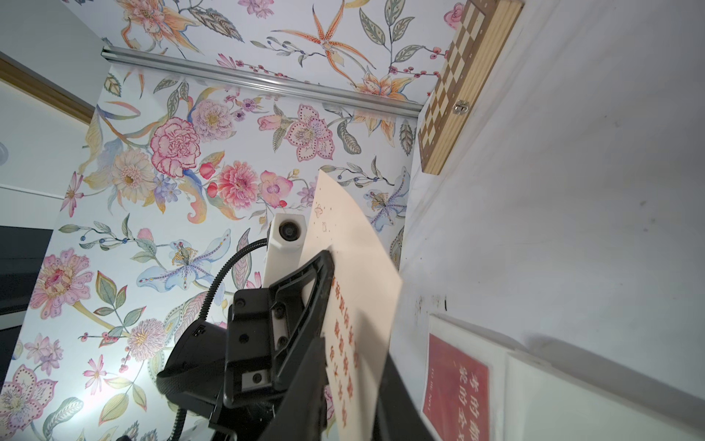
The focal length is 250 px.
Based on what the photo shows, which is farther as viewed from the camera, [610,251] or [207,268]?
[207,268]

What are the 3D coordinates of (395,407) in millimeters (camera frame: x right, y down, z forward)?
(13, 47, 63)

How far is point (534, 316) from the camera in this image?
0.620ft

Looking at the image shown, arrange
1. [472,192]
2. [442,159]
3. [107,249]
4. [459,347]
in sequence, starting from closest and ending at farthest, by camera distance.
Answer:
[459,347] < [472,192] < [442,159] < [107,249]

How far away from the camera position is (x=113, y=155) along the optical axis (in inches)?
27.51

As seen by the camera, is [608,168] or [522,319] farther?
[522,319]

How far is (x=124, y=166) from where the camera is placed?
697 mm

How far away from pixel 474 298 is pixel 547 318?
0.094 metres

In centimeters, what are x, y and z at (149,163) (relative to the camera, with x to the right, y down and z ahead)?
(-55.6, -12.9, 70.2)

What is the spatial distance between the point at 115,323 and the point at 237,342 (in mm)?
726

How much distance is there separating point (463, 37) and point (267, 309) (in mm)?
419

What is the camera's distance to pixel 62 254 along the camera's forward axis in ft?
2.160

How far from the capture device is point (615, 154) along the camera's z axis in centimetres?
15.1

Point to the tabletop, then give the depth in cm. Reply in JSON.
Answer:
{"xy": [571, 190], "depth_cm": 17.6}

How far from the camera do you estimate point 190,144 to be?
71.8cm

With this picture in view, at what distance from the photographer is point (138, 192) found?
689 millimetres

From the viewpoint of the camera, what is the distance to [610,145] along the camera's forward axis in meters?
0.155

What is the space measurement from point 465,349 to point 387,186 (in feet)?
1.633
